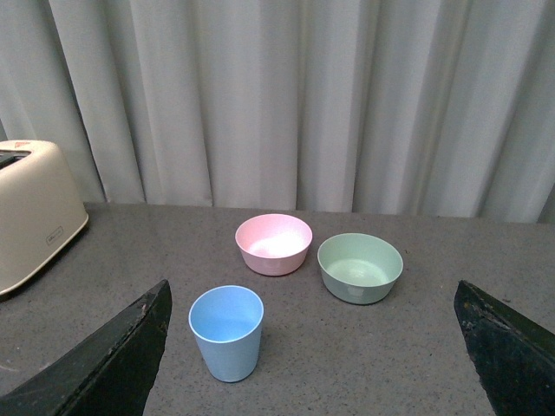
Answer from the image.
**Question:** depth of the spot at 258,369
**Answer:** 38.8 cm

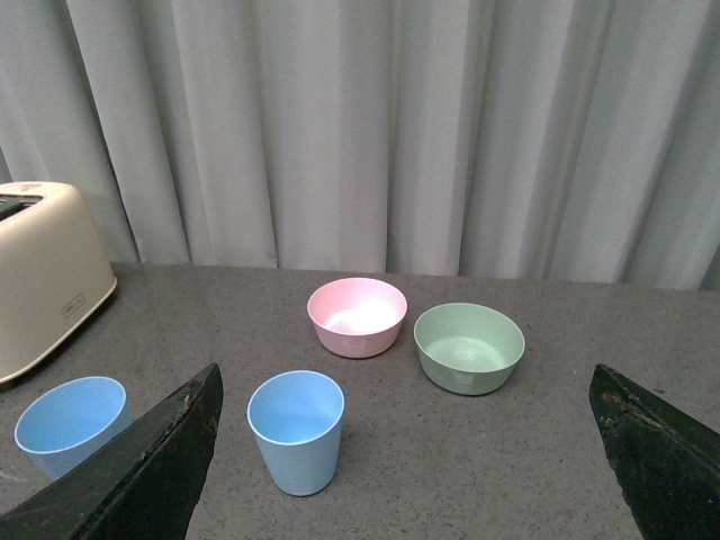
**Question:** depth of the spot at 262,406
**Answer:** 37.1 cm

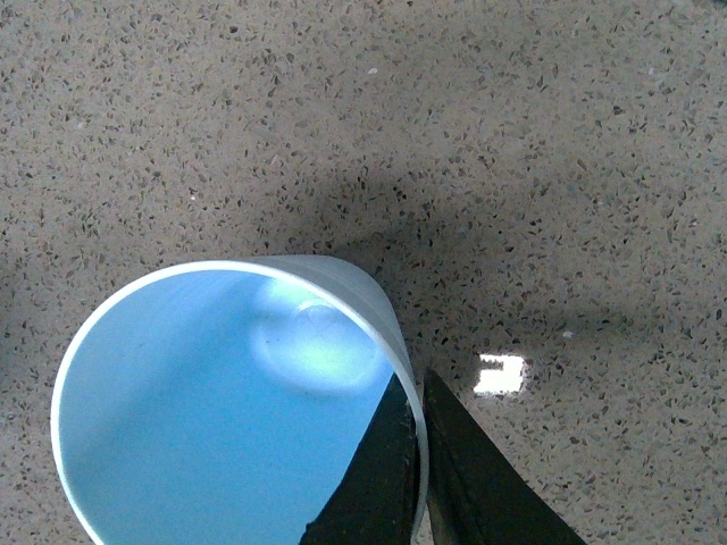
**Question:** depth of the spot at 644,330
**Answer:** 15.6 cm

